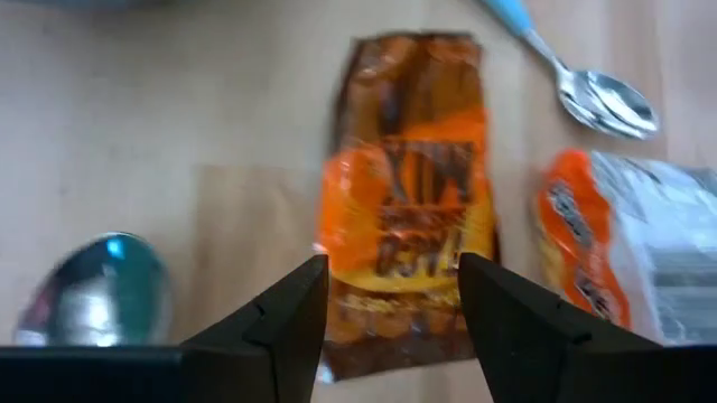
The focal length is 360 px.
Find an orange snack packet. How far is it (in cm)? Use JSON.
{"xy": [407, 207], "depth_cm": 12.1}
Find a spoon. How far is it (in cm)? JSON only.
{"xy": [101, 303], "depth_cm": 10.4}
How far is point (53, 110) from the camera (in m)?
0.122
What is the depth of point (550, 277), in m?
0.150
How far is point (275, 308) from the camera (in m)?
0.071
